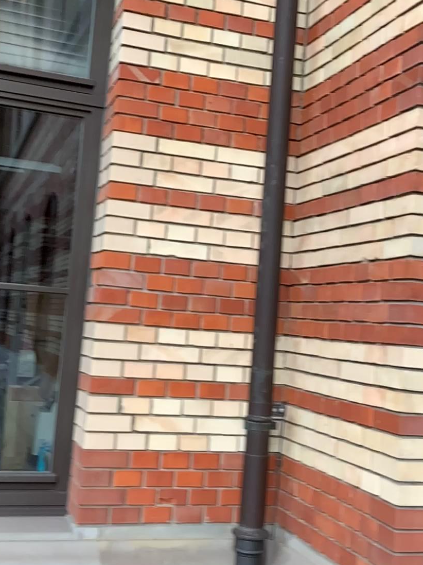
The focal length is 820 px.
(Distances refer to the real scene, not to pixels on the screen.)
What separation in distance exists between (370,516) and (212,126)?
1.68 m

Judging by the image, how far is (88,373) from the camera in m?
3.27

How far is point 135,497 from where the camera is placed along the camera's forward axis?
3.31 meters

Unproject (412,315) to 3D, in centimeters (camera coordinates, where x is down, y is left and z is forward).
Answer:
(11, -66, 268)

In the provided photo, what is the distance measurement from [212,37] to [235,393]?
1502 millimetres

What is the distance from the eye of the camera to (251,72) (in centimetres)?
347

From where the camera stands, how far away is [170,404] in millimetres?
3367

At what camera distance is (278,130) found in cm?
339

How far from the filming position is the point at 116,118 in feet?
11.0

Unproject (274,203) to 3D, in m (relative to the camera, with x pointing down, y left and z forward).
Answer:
(-0.32, -0.26, 3.34)

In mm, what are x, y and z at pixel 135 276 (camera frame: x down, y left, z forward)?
(-23, 310, 3355)

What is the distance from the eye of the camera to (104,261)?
3.32 m

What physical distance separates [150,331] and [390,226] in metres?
1.11

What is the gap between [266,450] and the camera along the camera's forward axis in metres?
3.37

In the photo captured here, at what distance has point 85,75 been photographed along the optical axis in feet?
11.7
